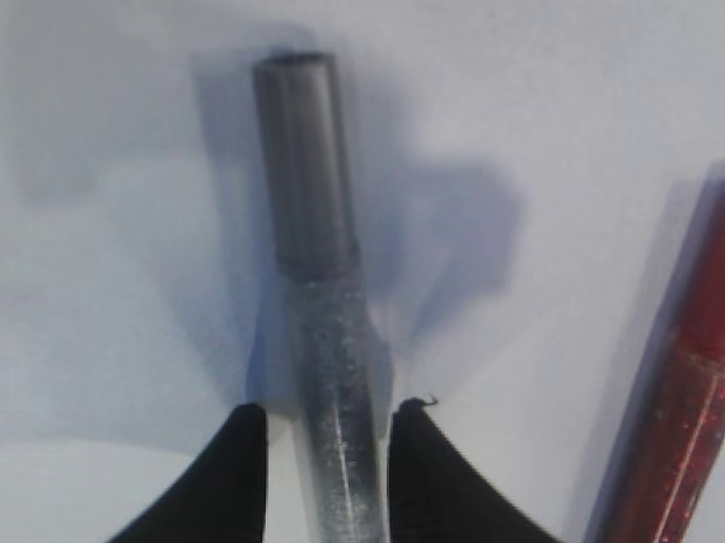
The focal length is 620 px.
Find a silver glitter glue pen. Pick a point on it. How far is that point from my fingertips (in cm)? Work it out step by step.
Where the fingertips would meet: pixel (329, 449), depth ~ 12.0 cm
Silver glitter glue pen: pixel (323, 370), depth ~ 11.4 cm
Forward = object depth - fingertip depth = 11.4 - 12.0 = -0.6 cm
Right of the fingertips ~ -0.1 cm
Down from the fingertips ~ -1.6 cm
Distance = sqrt(forward**2 + right**2 + down**2) = sqrt((-0.6)**2 + (-0.1)**2 + (-1.6)**2) = 1.7 cm
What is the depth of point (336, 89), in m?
0.099
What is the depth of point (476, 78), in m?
0.102
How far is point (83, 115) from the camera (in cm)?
9.7
